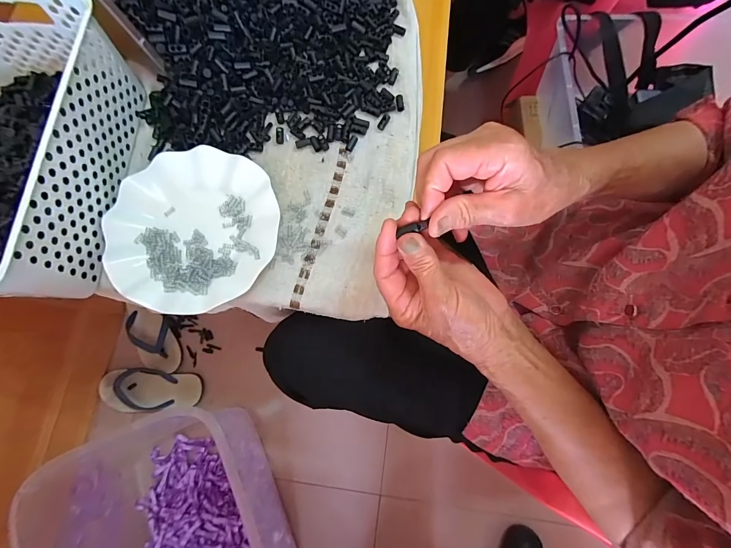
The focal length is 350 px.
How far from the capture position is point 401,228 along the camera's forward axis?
0.861 ft

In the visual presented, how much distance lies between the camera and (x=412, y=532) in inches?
30.14

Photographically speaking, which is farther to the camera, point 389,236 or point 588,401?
point 588,401

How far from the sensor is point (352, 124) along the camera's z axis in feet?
1.36

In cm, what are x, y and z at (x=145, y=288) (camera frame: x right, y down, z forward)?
(-22.8, 1.5, 36.1)

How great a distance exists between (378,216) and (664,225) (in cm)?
25.8

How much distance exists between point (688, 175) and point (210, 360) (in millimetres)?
895

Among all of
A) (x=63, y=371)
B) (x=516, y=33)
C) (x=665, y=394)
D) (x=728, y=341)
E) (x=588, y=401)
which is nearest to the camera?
(x=728, y=341)

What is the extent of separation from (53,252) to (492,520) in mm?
898

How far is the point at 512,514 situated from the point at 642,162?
0.77 meters

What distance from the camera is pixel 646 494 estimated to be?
0.26 metres

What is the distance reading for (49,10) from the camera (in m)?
0.35

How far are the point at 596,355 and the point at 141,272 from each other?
451mm

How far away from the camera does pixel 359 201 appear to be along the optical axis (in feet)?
1.31

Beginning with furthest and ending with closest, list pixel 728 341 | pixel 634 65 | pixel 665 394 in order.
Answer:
1. pixel 634 65
2. pixel 665 394
3. pixel 728 341

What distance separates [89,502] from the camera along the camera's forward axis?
74.5cm

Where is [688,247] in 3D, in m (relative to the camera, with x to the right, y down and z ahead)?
(0.251, -0.020, 0.271)

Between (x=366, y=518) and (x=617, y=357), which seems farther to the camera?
(x=366, y=518)

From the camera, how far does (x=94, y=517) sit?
73.9cm

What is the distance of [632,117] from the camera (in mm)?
651

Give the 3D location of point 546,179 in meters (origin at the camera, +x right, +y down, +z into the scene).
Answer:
(0.126, -0.066, 0.242)

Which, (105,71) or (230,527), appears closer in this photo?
(105,71)

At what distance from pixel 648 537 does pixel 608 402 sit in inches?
3.64
